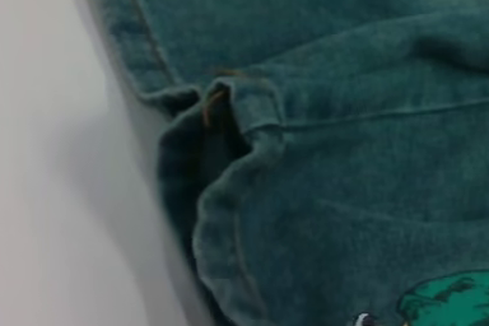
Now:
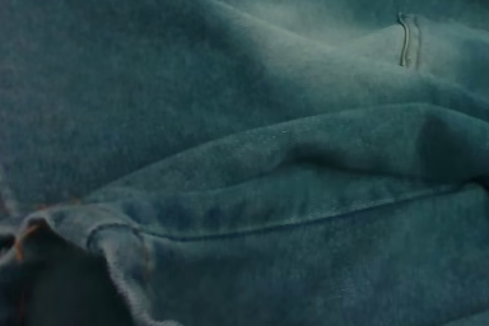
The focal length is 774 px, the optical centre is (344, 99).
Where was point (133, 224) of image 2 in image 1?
[283, 94]
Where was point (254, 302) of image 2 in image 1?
[382, 172]
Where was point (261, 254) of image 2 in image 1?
[387, 133]
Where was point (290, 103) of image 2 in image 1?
[406, 8]
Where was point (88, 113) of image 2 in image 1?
[232, 9]
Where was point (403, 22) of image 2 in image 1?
out of view
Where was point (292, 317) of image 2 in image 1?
[415, 187]
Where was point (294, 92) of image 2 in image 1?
out of view
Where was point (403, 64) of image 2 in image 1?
out of view
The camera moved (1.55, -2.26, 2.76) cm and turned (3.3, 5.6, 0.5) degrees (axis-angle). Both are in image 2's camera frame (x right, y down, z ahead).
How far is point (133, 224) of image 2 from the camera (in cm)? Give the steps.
Match in image 1: (283, 94)
Lens distortion: small
Without the rotation = (283, 94) rotated by (-3.3, -5.6, -0.5) degrees = (206, 140)
Parallax in y = 140 - 224 = -84 px
Pixels from centre = 140 - 99 = 41 px
Depth = (focal length * move down - pixels from centre * move ahead) / parallax = (774 * (-2.26) - 41 * 2.76) / (-84) = (-1749.24 - 113.16) / (-84) = -1862.4 / (-84) = 22.2 cm
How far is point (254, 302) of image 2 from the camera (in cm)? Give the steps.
Match in image 1: (382, 172)
Lens distortion: small
Without the rotation = (382, 172) rotated by (-3.3, -5.6, -0.5) degrees = (307, 217)
Parallax in y = 217 - 302 = -85 px
Pixels from centre = 217 - 99 = 118 px
Depth = (focal length * move down - pixels from centre * move ahead) / parallax = (774 * (-2.26) - 118 * 2.76) / (-85) = (-1749.24 - 325.68) / (-85) = -2074.92 / (-85) = 24.4 cm
